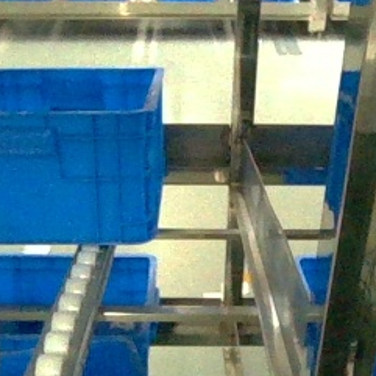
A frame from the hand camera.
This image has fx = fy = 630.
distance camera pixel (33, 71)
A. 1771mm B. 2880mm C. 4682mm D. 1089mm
D
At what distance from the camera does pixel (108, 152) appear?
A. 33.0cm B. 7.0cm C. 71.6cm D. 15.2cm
C
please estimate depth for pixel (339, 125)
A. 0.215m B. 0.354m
B
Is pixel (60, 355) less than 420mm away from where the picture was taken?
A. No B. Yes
A
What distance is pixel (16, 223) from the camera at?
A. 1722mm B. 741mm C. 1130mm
B
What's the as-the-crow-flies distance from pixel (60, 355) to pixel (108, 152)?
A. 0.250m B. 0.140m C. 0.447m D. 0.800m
A
